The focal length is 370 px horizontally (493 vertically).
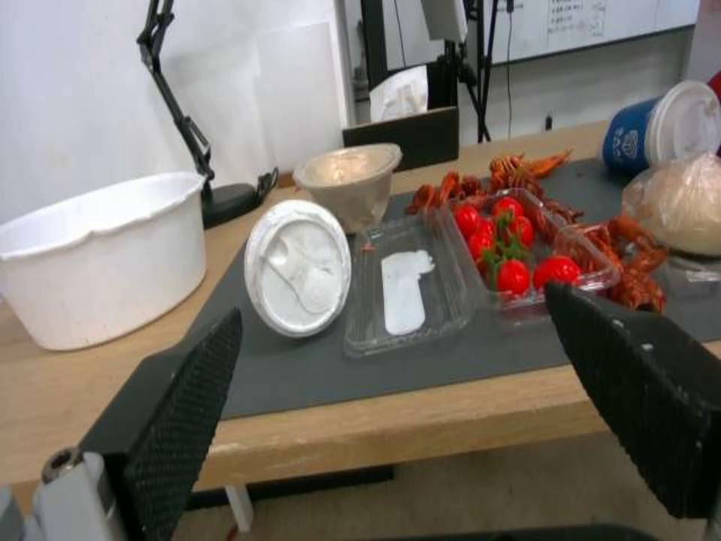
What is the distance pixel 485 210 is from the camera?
0.43 m

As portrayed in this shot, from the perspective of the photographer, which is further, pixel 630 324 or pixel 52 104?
pixel 52 104

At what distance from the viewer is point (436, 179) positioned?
0.65 meters

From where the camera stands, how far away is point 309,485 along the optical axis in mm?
1146

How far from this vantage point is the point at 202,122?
0.81 metres

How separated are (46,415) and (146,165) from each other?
638 millimetres

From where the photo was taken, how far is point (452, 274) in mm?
336

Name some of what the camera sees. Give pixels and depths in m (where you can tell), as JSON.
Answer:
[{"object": "tan paper ball", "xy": [680, 202], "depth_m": 0.302}, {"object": "large white bowl", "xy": [94, 256], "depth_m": 0.339}, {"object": "clear white-lidded cup", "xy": [299, 266]}, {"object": "beige bowl", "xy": [351, 178]}, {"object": "blue-and-white cup", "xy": [662, 127], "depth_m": 0.420}]

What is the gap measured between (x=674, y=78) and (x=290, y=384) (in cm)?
355.9

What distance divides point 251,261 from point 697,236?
14.19 inches

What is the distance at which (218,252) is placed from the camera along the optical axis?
54.2 cm

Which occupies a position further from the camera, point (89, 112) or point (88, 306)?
point (89, 112)

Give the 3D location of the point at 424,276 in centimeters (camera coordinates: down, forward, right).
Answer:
(0.3, 35.0, 6.3)

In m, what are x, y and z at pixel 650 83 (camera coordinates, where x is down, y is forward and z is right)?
(-1.054, 2.679, 2.152)

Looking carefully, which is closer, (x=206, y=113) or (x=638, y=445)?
(x=638, y=445)

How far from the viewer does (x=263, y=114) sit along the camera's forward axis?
0.80 m

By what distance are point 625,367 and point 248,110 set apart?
829 millimetres

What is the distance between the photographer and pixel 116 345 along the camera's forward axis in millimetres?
372
